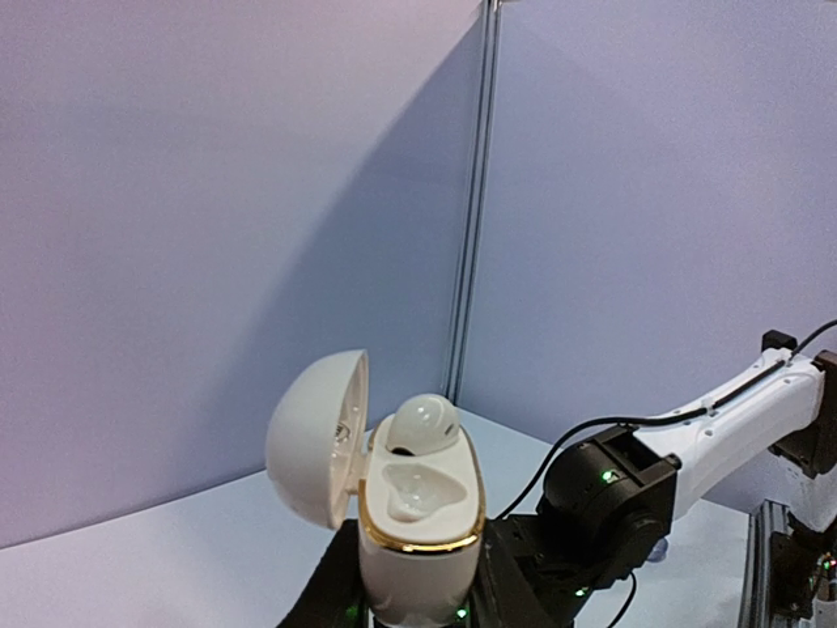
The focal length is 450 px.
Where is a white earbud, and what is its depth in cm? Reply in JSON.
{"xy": [425, 421], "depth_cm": 8.6}
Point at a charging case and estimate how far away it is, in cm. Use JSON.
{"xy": [420, 503], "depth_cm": 7.1}
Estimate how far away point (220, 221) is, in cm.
52.8
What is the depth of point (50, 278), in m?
0.372
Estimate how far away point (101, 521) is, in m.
0.450
